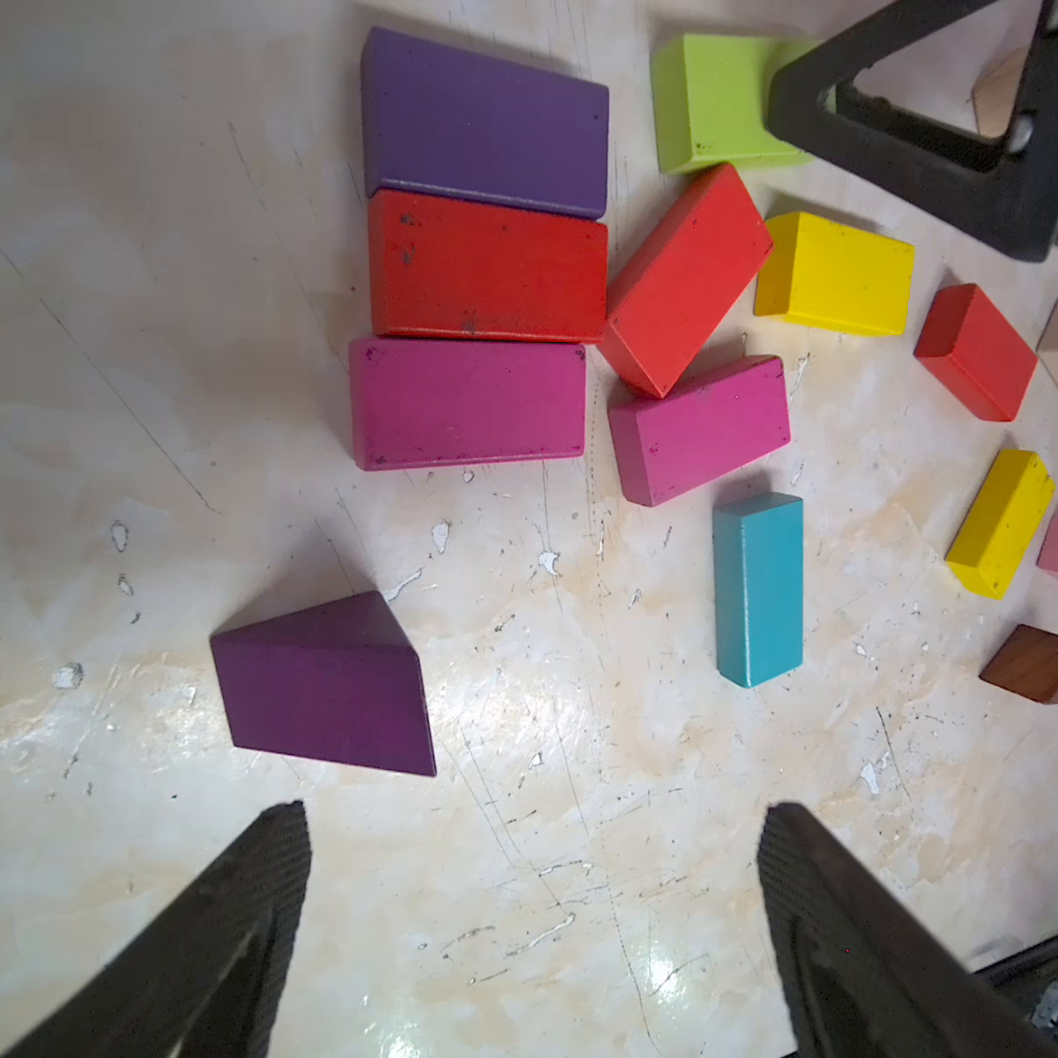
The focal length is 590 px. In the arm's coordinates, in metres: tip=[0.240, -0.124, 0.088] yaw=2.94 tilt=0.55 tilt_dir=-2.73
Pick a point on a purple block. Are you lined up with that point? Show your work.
Purple block: pixel (485, 118)
Spot straight below the gripper: (443, 725)
Error right in the picture ≈ 0.022 m
Error up in the picture ≈ 0.128 m
Picture right, in the arm's axes = (cos(yaw), sin(yaw)) = (cos(2.94), sin(2.94)) = (-0.980, 0.200)
Picture up, in the arm's axes = (-sin(yaw), cos(yaw)) = (-0.200, -0.980)
Move = error right × picture right + error up × picture up = 0.022 × (-0.980, 0.200) + 0.128 × (-0.200, -0.980) = (-0.047, -0.121) m
Target = tip + move = (0.240, -0.124) + (-0.047, -0.121) = (0.193, -0.245) m
Length of the move = √((-0.047)² + (-0.121)²) = 0.130 m
Lined up (within 0.02 m)? 0.130 ≥ 0.02, so no
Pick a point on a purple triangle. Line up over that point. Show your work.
Purple triangle: pixel (324, 687)
Spot straight below the gripper: (443, 725)
Error right in the picture ≈ -0.023 m
Error up in the picture ≈ 0.007 m
Picture right, in the arm's axes = (cos(yaw), sin(yaw)) = (cos(2.94), sin(2.94)) = (-0.980, 0.200)
Picture up, in the arm's axes = (-sin(yaw), cos(yaw)) = (-0.200, -0.980)
Move = error right × picture right + error up × picture up = -0.023 × (-0.980, 0.200) + 0.007 × (-0.200, -0.980) = (0.021, -0.011) m
Target = tip + move = (0.240, -0.124) + (0.021, -0.011) = (0.261, -0.135) m
Length of the move = √(0.021² + (-0.011)²) = 0.024 m
Lined up already (within 0.02 m)? 0.024 ≥ 0.02, so no
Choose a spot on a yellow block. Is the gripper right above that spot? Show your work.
Yellow block: pixel (833, 273)
Spot straight below the gripper: (443, 725)
Error right in the picture ≈ 0.146 m
Error up in the picture ≈ 0.105 m
Picture right, in the arm's axes = (cos(yaw), sin(yaw)) = (cos(2.94), sin(2.94)) = (-0.980, 0.200)
Picture up, in the arm's axes = (-sin(yaw), cos(yaw)) = (-0.200, -0.980)
Move = error right × picture right + error up × picture up = 0.146 × (-0.980, 0.200) + 0.105 × (-0.200, -0.980) = (-0.164, -0.074) m
Target = tip + move = (0.240, -0.124) + (-0.164, -0.074) = (0.076, -0.198) m
Length of the move = √((-0.164)² + (-0.074)²) = 0.180 m
Lined up (within 0.02 m)? 0.180 ≥ 0.02, so no
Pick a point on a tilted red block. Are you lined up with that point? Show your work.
Tilted red block: pixel (685, 273)
Spot straight below the gripper: (443, 725)
Error right in the picture ≈ 0.084 m
Error up in the picture ≈ 0.101 m
Picture right, in the arm's axes = (cos(yaw), sin(yaw)) = (cos(2.94), sin(2.94)) = (-0.980, 0.200)
Picture up, in the arm's axes = (-sin(yaw), cos(yaw)) = (-0.200, -0.980)
Move = error right × picture right + error up × picture up = 0.084 × (-0.980, 0.200) + 0.101 × (-0.200, -0.980) = (-0.103, -0.082) m
Target = tip + move = (0.240, -0.124) + (-0.103, -0.082) = (0.137, -0.206) m
Length of the move = √((-0.103)² + (-0.082)²) = 0.132 m
Lined up (within 0.02 m)? 0.132 ≥ 0.02, so no
